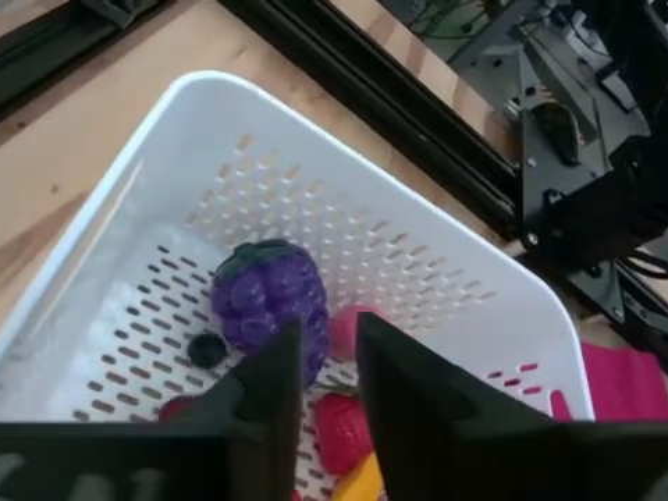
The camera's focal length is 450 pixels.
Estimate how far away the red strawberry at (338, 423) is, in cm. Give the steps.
Physical span ≈ 3.2 cm
Edge pixels: (331, 393), (350, 470)
Span in the image = √((350 - 331)² + (470 - 393)²) = 79 px
Distance = focal length × physical span / span in the image = 450 × 3.2 / 79 = 18.2 cm
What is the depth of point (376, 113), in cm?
34.0
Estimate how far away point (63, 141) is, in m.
0.206
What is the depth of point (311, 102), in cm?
31.9
